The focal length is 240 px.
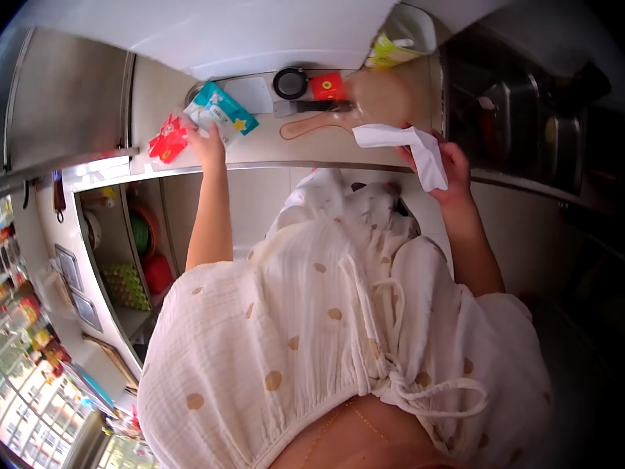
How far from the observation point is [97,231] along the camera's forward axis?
809 mm

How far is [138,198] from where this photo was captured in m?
1.02

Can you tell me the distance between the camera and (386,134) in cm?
29.1

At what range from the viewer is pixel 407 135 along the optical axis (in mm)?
272

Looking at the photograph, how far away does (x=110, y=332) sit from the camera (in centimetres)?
69.3

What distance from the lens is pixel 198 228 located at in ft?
1.18

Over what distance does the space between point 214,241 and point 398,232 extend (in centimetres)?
31.0

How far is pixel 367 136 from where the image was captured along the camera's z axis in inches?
12.04

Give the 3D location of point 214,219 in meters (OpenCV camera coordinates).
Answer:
(-0.156, -0.025, 0.361)

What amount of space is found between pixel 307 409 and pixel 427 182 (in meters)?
0.30

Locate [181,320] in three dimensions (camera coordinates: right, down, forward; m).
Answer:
(-0.123, 0.080, 0.190)

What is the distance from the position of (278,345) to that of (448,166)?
30.9 centimetres

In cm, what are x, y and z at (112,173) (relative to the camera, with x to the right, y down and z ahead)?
(-89.3, -28.3, 77.2)

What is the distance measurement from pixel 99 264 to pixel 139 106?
3.084ft

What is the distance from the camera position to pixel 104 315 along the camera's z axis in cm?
69.1

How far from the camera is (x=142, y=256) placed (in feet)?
3.48

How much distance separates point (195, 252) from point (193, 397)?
0.839 ft
